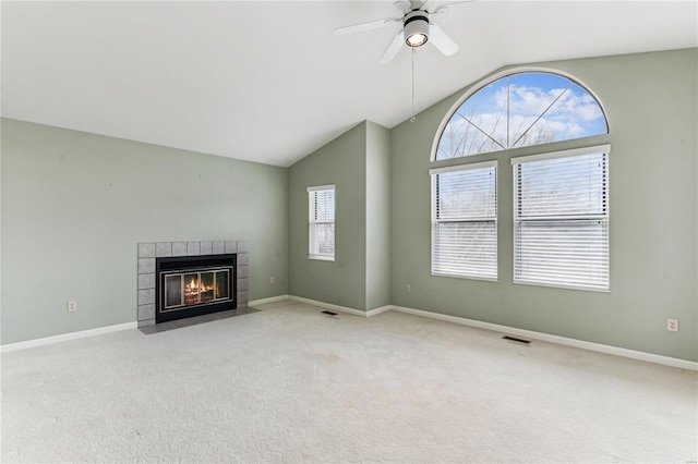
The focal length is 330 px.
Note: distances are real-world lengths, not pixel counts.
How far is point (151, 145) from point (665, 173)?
19.2ft

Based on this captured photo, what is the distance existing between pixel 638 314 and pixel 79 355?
5597 mm

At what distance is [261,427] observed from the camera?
2.12 m

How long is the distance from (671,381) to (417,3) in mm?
3680

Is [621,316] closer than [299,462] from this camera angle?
No

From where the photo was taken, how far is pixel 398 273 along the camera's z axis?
16.8ft

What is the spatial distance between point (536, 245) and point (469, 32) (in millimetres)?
2465

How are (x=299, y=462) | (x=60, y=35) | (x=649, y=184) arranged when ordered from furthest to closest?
(x=649, y=184)
(x=60, y=35)
(x=299, y=462)

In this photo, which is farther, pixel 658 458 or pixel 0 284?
pixel 0 284

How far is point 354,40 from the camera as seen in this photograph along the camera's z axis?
319 cm

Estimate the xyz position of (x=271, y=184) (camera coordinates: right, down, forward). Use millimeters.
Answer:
(-1379, -839, 5812)

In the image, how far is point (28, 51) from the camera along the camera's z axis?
8.80 feet

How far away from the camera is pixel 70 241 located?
12.4 ft

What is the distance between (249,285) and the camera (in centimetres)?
550

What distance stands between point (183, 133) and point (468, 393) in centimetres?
437

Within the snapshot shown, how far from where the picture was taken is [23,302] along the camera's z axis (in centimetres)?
351

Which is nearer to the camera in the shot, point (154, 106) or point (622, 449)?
point (622, 449)

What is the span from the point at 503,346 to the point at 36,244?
5.19m

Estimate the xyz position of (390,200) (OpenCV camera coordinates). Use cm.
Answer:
(66, -49, 520)

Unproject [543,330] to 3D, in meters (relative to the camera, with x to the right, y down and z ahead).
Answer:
(2.25, 1.14, 3.80)

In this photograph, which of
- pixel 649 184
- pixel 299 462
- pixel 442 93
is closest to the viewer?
pixel 299 462

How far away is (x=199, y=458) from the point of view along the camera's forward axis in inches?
72.3

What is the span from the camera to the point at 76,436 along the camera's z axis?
2023 mm
